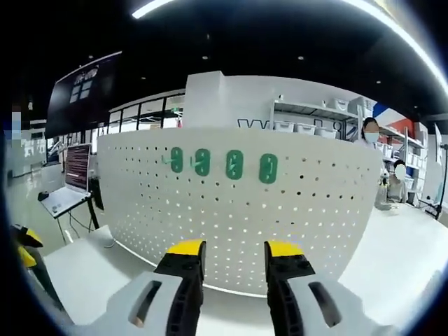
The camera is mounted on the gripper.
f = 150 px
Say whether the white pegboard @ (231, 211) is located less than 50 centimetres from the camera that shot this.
yes
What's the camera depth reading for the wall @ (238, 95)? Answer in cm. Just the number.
255.8
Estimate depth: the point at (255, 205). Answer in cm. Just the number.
22.8
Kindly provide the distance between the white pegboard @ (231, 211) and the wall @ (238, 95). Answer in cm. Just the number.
278.7
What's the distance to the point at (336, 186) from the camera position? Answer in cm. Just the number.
19.3
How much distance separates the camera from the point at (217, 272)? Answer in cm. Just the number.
27.4
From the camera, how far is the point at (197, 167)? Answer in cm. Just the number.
23.8
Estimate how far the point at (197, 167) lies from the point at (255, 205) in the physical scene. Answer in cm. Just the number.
11.2
